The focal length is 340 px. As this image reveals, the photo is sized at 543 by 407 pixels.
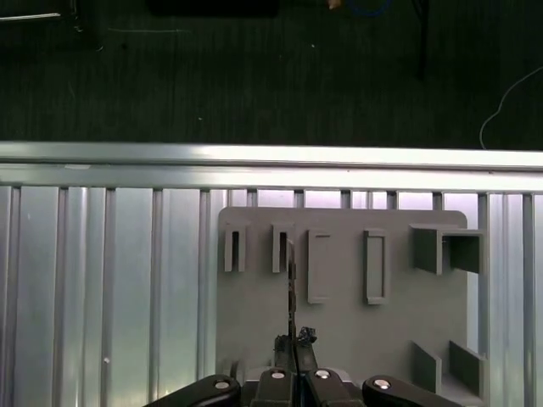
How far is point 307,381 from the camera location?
10.6 cm

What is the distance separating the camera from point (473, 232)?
0.24 metres

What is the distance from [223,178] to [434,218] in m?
0.18

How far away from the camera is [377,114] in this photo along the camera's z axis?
1109mm

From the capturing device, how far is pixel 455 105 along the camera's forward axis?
44.14 inches

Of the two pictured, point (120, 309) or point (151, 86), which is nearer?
point (120, 309)

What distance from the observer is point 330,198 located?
283 mm

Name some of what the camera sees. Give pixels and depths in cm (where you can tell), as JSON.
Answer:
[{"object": "ram", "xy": [290, 289]}, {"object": "ribbed worktop", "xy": [103, 281], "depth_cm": 27.8}, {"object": "grey fixture", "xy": [339, 340], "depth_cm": 27.5}]

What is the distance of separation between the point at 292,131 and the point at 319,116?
0.10 m

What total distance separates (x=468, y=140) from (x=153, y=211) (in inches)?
45.55

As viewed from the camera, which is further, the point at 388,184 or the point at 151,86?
the point at 151,86

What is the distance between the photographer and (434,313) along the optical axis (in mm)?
277

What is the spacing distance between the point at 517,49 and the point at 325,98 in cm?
69.3

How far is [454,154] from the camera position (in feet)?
0.94

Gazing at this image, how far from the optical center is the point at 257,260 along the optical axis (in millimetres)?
275

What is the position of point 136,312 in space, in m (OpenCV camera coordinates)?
(-0.111, 0.087, 0.278)

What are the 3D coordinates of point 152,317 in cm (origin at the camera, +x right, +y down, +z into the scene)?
(-9.8, 9.1, 27.8)
